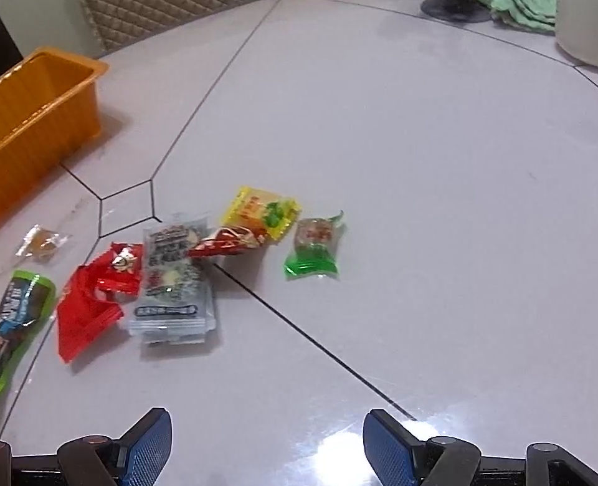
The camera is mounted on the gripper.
Prompt: the spot at (420, 76) vs the spot at (262, 451), which is further away
Response: The spot at (420, 76), it's more distant.

Prompt: Work out how much farther the spot at (457, 76) lies from the camera than the spot at (550, 397) does.
Response: 185 mm, approximately.

Prompt: whether the spot at (275, 176) is farther from the viewer than the spot at (208, 465)
Response: Yes.

Prompt: The spot at (451, 42) is how far from the camera?
Response: About 420 mm.

Prompt: Give me the direct distance from the spot at (208, 465) to the spot at (457, 76).
Response: Roughly 359 mm in a straight line.

